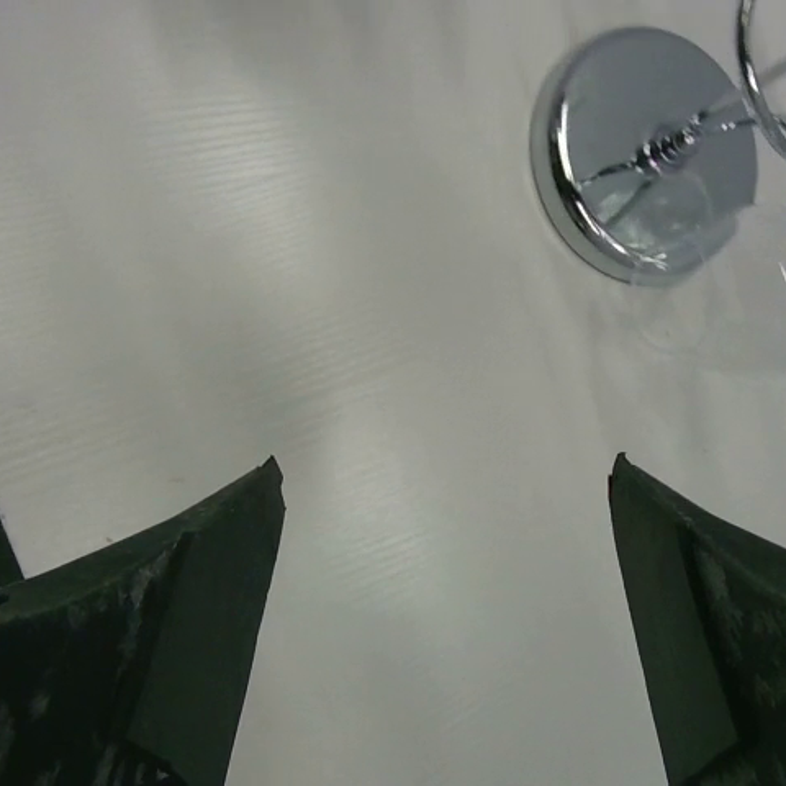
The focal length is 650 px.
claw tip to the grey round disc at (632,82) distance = 30.3 cm.
